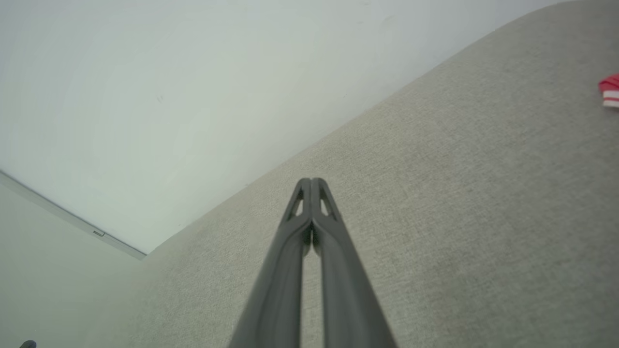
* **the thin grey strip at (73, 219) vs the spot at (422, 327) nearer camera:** the spot at (422, 327)
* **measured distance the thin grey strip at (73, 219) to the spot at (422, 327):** 118 centimeters
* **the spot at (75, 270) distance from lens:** 78 centimeters
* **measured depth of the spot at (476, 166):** 19 centimeters
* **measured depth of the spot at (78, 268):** 79 centimeters
